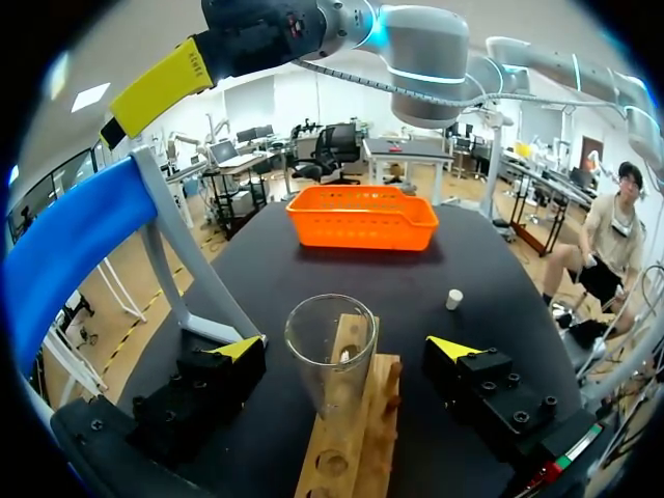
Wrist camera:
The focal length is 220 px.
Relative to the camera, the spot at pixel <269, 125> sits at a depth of 4.59 meters.
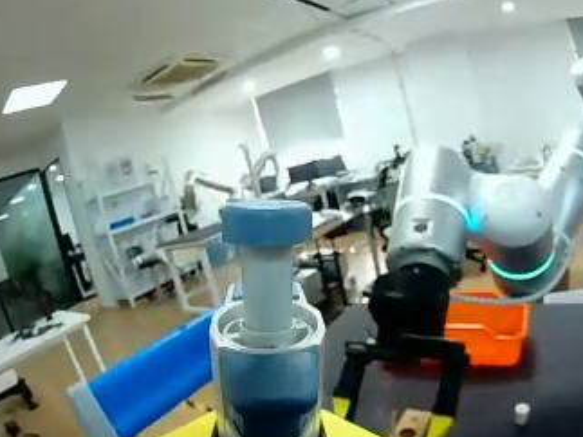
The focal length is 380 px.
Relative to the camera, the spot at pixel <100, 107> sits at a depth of 4.46 meters.
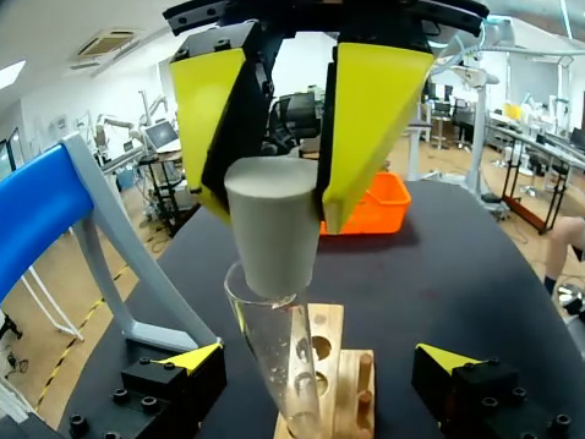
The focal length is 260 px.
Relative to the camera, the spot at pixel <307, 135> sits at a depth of 2.92 meters.
